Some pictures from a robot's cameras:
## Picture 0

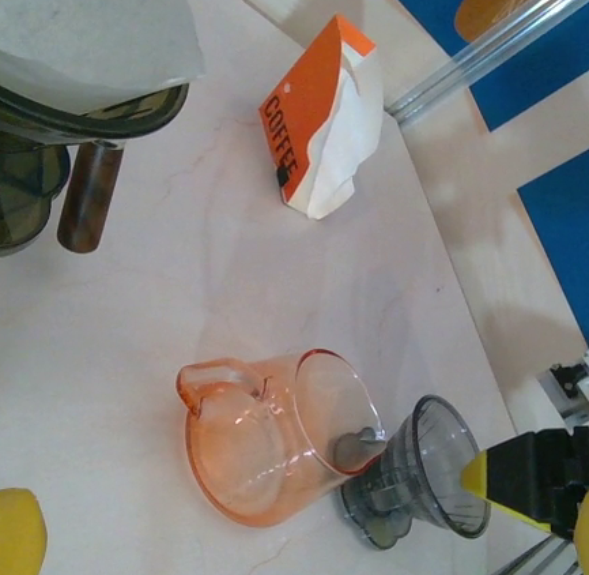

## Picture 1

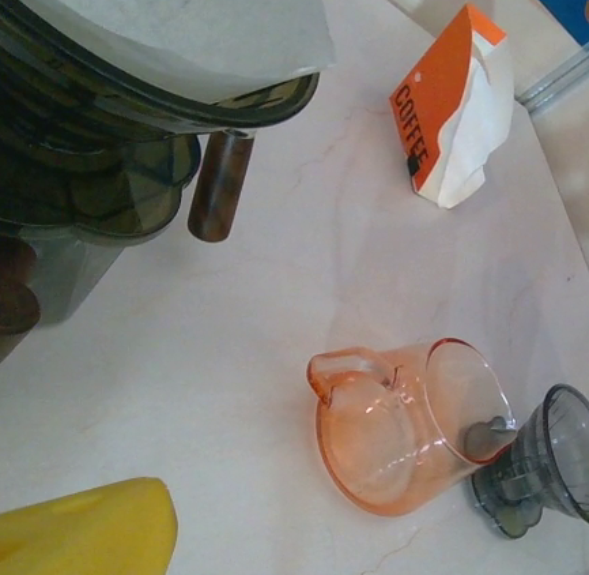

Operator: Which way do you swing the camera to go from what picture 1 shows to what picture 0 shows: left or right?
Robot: Right.
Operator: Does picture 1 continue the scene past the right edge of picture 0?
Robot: No.
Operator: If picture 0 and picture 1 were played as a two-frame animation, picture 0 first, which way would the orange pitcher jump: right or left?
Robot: Right.
